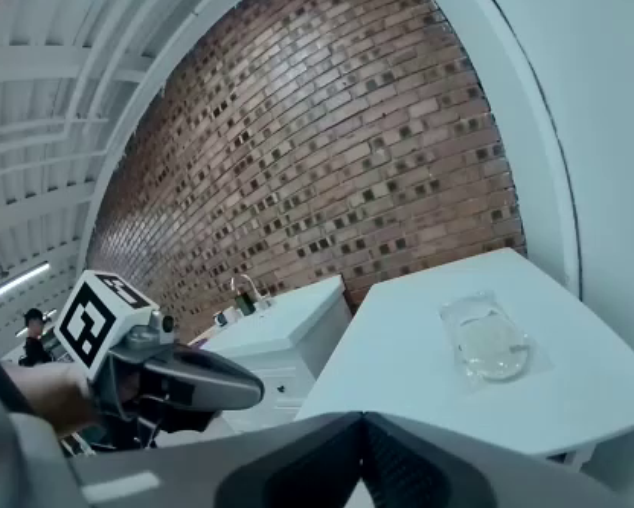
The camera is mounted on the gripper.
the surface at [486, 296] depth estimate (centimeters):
46
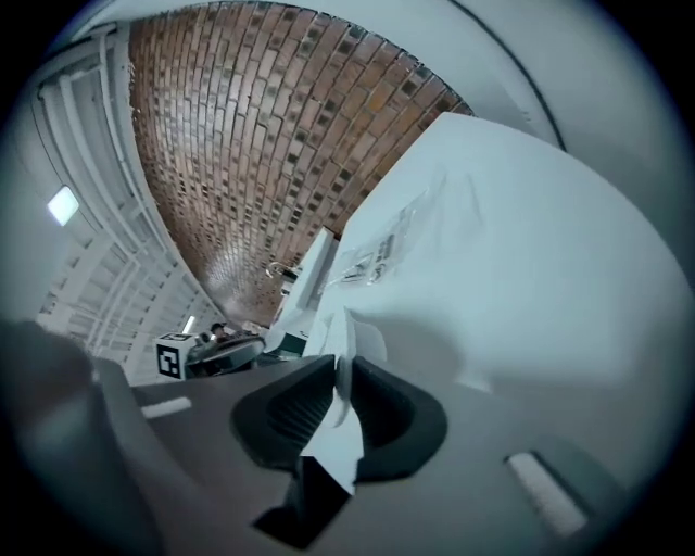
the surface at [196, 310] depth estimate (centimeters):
342
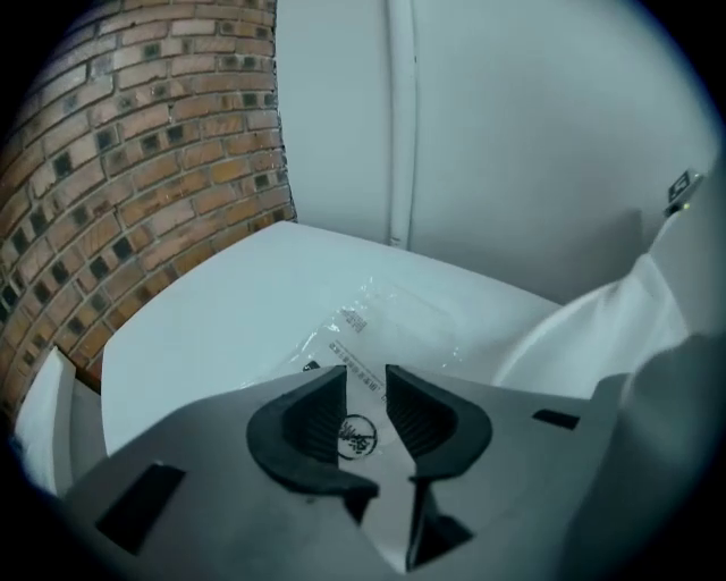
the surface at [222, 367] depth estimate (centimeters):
18
